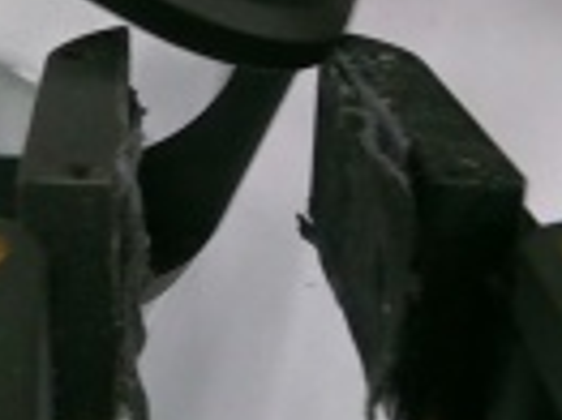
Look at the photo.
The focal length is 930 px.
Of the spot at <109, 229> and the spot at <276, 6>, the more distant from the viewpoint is the spot at <276, 6>.
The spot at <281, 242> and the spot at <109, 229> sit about 0.136 m from each other.
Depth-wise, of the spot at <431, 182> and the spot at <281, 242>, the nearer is the spot at <431, 182>.
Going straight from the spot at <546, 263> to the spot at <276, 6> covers 0.050 m.
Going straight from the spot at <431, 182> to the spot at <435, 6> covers 0.193 m.
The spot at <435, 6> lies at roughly 0.264 m from the camera.
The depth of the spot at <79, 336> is 0.081 m.
